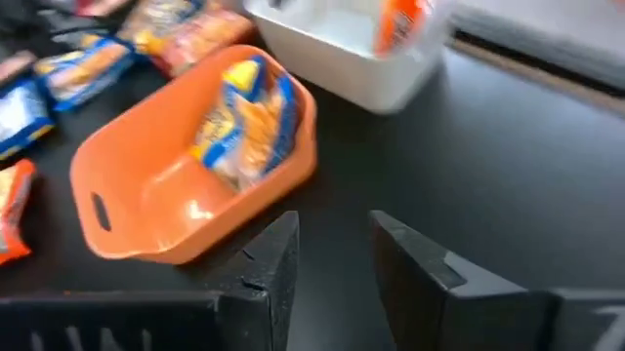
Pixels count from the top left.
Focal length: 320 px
the orange packet seen at (402, 19) left-right relation to gripper - Right.
Own-frame vertical TCP shift toward the orange packet seen at (402, 19) - Up.
the orange packet seen at (402, 19) camera depth - 23.7 cm.
the orange tray seen at (159, 209) left/right from fingers - 16.7 cm to the left.
depth to the orange tray seen at (159, 209) - 32.9 cm.
